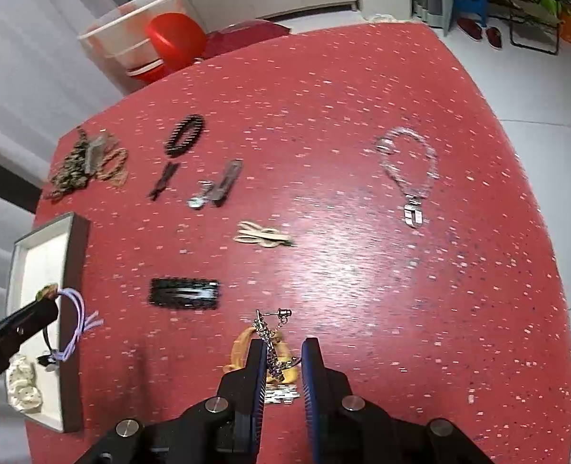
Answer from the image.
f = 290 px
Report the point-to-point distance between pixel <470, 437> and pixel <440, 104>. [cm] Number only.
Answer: 34.5
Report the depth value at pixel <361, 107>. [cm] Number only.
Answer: 30.9
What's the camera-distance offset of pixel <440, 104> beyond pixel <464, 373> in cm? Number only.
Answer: 10.3
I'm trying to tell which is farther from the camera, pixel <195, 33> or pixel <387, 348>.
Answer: pixel <195, 33>
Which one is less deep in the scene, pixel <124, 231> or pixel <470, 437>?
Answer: pixel <470, 437>
